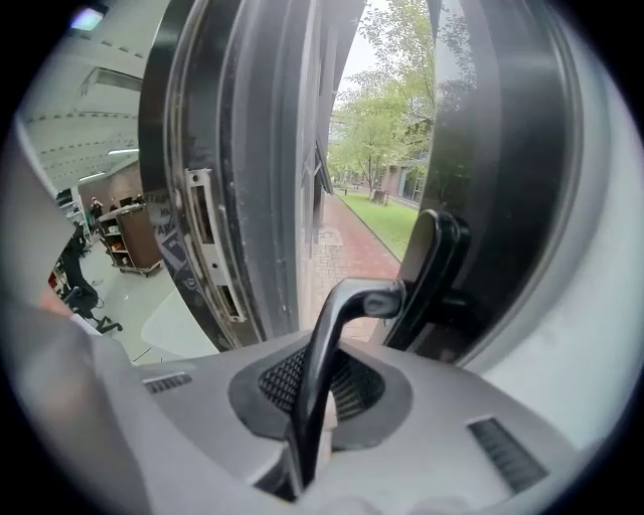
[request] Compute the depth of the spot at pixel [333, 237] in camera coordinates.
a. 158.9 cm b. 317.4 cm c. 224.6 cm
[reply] b
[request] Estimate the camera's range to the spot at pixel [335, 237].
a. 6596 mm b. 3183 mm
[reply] b
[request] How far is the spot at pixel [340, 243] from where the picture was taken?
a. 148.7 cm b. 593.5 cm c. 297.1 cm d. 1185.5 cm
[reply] c
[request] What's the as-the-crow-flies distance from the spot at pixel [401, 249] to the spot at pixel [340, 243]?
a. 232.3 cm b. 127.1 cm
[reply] b
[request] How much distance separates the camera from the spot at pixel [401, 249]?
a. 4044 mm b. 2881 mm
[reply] b
